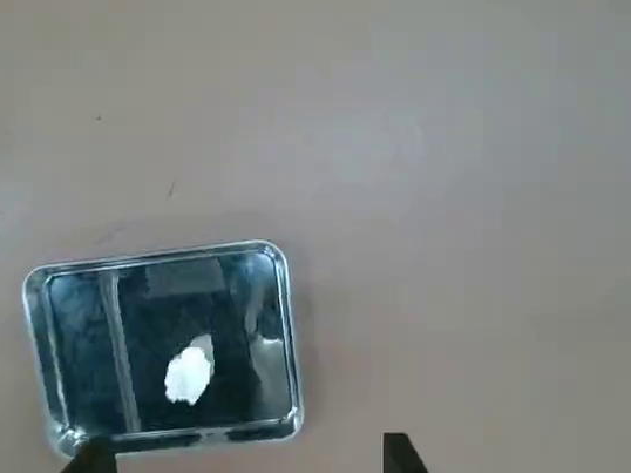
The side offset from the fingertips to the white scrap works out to 0.082 meters to the left.
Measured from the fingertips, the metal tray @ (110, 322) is 0.349 meters away.
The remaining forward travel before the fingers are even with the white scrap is 0.305 meters.
